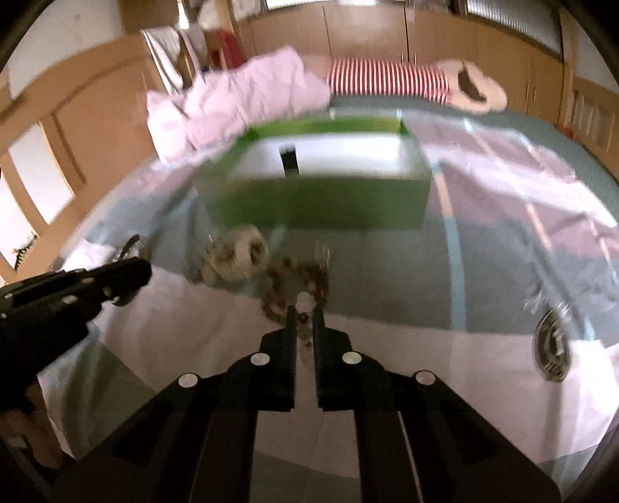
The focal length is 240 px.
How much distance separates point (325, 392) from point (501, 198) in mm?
385

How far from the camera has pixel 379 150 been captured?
37.6cm

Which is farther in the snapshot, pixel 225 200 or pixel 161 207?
pixel 161 207

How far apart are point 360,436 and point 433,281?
0.196 meters

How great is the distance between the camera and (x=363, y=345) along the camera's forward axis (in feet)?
0.590

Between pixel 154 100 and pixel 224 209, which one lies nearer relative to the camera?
pixel 224 209

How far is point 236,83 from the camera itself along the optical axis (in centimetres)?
54.0

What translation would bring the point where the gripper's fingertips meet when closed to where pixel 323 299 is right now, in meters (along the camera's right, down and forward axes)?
(0.015, 0.007, 0.086)

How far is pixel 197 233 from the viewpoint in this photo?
30.8 centimetres

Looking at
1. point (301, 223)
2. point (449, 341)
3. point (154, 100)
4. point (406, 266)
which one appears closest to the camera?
point (449, 341)

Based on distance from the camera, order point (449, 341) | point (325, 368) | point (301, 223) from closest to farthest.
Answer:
point (325, 368) → point (449, 341) → point (301, 223)

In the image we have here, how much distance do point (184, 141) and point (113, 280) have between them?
535mm

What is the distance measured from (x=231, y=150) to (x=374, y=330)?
1.059 ft

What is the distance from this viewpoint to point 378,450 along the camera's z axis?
39mm

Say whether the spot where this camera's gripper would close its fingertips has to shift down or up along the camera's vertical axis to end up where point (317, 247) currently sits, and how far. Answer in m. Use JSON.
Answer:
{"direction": "up", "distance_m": 0.042}

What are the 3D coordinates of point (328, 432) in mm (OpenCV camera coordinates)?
(16, 131, 136)

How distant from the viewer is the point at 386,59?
815mm

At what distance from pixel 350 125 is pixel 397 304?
0.309m

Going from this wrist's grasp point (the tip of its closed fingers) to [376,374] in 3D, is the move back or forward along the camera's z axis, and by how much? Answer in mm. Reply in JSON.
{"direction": "back", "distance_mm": 60}

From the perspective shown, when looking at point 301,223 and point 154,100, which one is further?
point 154,100

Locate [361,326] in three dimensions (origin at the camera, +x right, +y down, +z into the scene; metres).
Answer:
(0.047, 0.063, 0.191)

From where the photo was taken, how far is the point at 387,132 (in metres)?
0.352

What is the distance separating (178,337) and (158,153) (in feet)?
1.809

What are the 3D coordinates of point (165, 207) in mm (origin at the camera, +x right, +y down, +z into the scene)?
(-239, -75, 348)

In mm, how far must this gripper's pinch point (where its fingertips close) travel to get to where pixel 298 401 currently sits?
82

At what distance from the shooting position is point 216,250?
254mm

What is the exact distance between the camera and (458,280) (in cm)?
20.2
